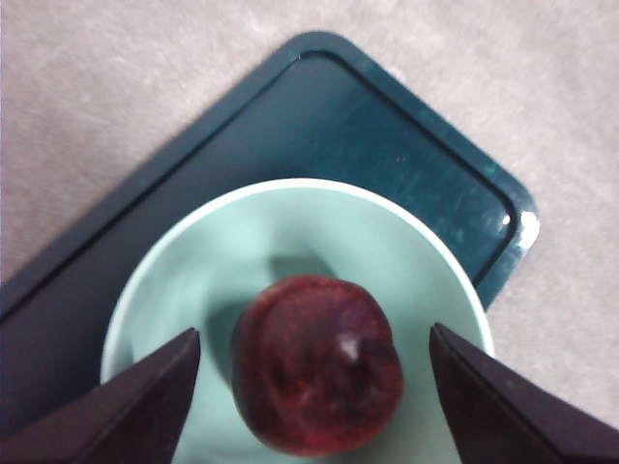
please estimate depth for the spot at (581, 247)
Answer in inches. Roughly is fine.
9 inches
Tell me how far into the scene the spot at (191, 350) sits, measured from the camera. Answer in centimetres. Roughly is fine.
12 centimetres
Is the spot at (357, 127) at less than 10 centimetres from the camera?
No
